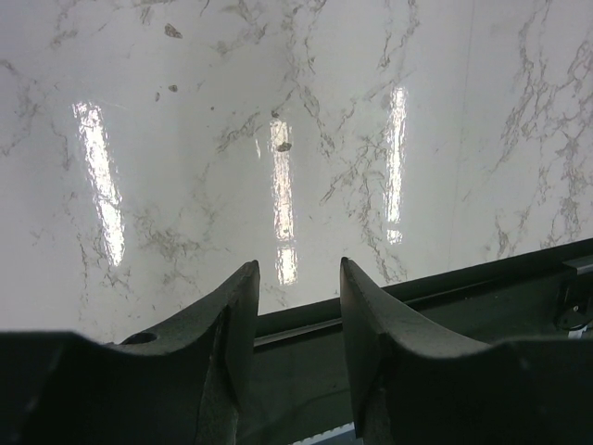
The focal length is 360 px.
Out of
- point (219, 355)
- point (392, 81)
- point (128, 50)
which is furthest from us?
point (392, 81)

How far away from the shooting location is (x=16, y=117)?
0.211 m

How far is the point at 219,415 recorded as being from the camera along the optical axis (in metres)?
0.078

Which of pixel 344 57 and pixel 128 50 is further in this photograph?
pixel 344 57

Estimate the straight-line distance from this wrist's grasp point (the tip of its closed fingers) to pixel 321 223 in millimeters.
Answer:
157

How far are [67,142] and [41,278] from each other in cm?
9.4

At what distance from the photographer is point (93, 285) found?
25.4 centimetres

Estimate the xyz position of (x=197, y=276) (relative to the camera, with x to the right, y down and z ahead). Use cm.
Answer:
(-8.0, 4.1, 28.0)

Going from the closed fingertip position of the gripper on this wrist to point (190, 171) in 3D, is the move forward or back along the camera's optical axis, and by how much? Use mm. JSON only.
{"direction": "forward", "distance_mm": 106}

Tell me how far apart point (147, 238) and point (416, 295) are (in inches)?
10.19

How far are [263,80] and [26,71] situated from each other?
0.141m

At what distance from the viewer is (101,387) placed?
3.9cm

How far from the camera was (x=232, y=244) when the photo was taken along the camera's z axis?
0.282 meters

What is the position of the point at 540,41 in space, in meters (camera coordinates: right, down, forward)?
(0.218, -0.167, 0.328)

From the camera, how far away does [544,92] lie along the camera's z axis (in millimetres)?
347

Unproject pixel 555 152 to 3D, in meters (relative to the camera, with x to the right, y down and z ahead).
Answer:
(0.266, -0.075, 0.376)

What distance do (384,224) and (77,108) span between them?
0.248m

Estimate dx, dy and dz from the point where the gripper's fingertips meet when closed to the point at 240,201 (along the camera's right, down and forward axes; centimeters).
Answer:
(-4.4, -3.5, 12.5)

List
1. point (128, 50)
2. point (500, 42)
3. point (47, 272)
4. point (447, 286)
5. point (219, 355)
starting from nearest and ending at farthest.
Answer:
point (219, 355)
point (128, 50)
point (47, 272)
point (500, 42)
point (447, 286)

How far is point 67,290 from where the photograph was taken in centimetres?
24.9

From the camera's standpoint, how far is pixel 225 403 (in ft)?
0.276

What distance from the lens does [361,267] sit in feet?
1.091

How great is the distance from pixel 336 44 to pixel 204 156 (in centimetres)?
12.6

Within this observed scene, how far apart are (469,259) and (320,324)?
6.81 inches

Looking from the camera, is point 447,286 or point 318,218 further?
point 447,286

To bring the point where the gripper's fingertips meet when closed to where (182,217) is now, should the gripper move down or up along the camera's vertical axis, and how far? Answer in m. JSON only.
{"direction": "up", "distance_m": 0.023}

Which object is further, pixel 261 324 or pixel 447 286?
pixel 447 286
